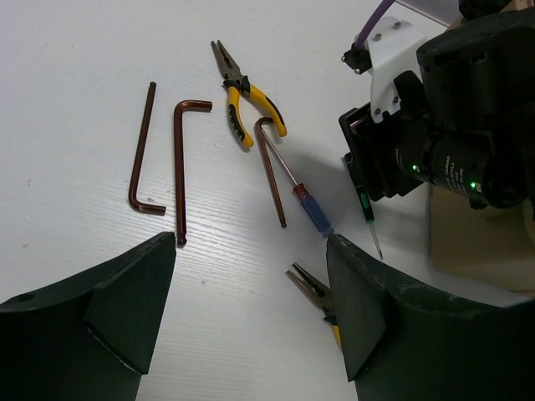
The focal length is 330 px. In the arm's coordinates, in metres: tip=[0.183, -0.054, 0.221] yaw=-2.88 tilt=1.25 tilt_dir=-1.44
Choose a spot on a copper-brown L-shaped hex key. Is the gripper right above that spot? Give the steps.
Copper-brown L-shaped hex key: pixel (186, 104)
Going straight down, the gripper lands at: (182, 285)
Gap right in the image ≈ -0.015 m
Gap up in the image ≈ 0.209 m
Image right, in the arm's axes = (cos(yaw), sin(yaw)) = (cos(-2.88), sin(-2.88)) = (-0.966, -0.259)
Image up, in the arm's axes = (-sin(yaw), cos(yaw)) = (0.259, -0.966)
Move = gap right * image right + gap up * image up = -0.015 * (-0.966, -0.259) + 0.209 * (0.259, -0.966) = (0.069, -0.198) m
Target = tip + move = (0.183, -0.054) + (0.069, -0.198) = (0.252, -0.252) m
Length of the move = sqrt(0.069^2 + (-0.198)^2) = 0.210 m
Lined up (within 0.02 m)? 0.210 >= 0.02, so no
